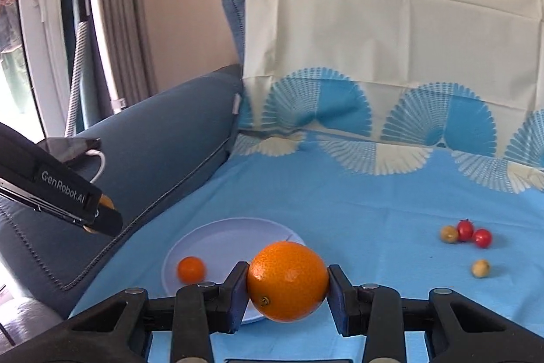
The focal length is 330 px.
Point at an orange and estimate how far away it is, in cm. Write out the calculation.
Pixel: (286, 276)
Edge pixels: (258, 310), (314, 253)
Span in the image = √((314 - 258)² + (310 - 253)²) = 80 px
Physical span ≈ 3.2 cm
Distance from the camera = focal length × physical span / span in the image = 330 × 3.2 / 80 = 13.2 cm
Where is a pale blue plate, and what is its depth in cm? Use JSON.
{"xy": [223, 243], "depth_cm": 48.1}
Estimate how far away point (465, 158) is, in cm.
62.5
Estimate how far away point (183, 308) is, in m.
0.081
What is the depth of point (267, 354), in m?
0.332
